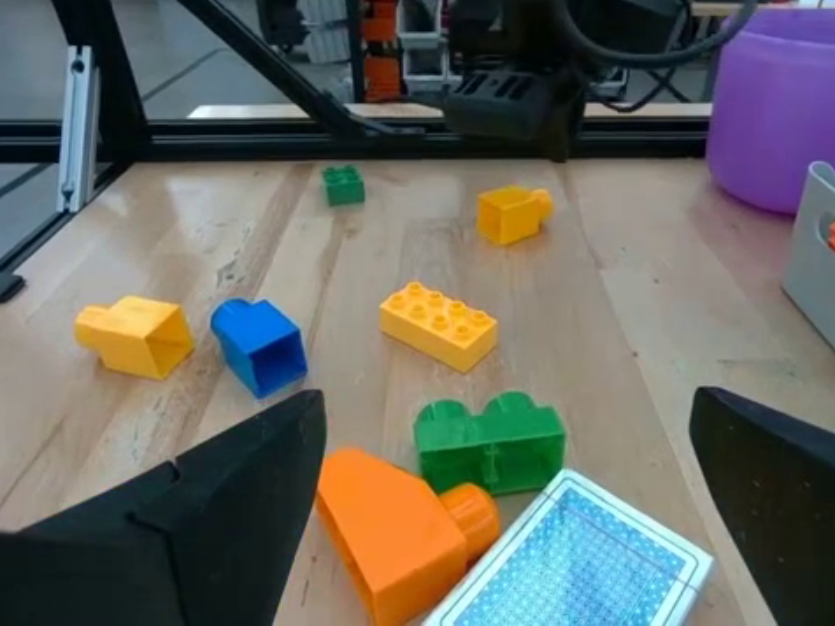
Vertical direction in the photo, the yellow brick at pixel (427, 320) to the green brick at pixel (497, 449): down.
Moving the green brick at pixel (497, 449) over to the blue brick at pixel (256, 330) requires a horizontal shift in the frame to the left.
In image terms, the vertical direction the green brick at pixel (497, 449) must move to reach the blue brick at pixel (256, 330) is up.
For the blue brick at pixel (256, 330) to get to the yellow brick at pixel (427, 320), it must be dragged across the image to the right.
